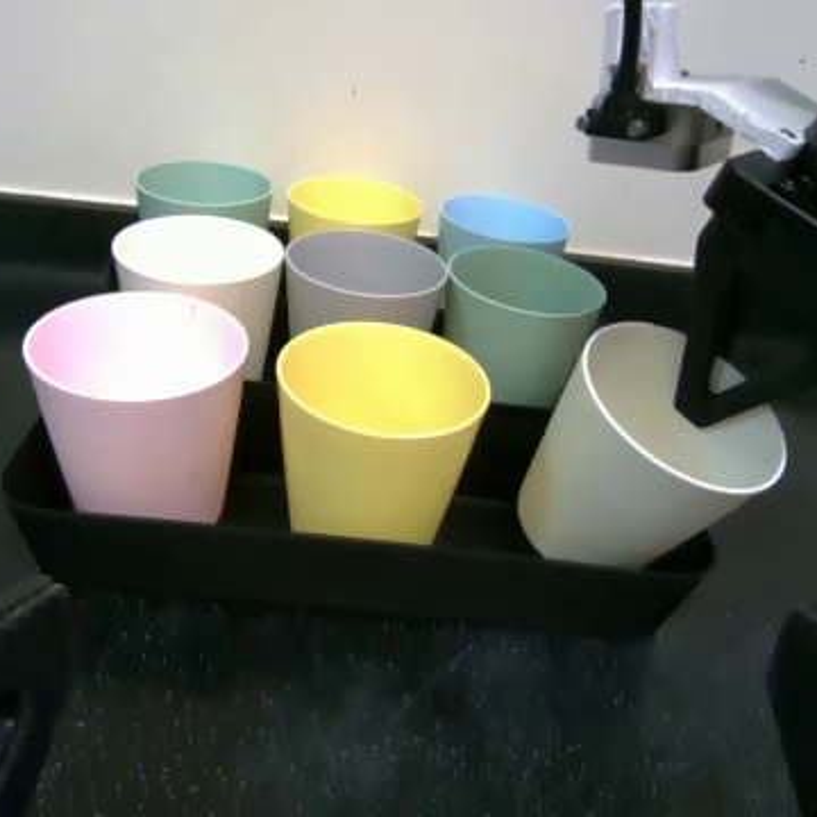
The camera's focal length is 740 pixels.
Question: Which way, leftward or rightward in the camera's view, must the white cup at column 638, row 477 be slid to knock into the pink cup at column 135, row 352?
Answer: leftward

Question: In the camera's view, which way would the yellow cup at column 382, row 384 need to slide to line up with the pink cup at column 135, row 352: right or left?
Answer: left

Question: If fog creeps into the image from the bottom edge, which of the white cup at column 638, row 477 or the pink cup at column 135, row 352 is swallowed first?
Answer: the white cup

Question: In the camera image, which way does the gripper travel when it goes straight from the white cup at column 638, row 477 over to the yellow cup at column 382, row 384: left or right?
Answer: left

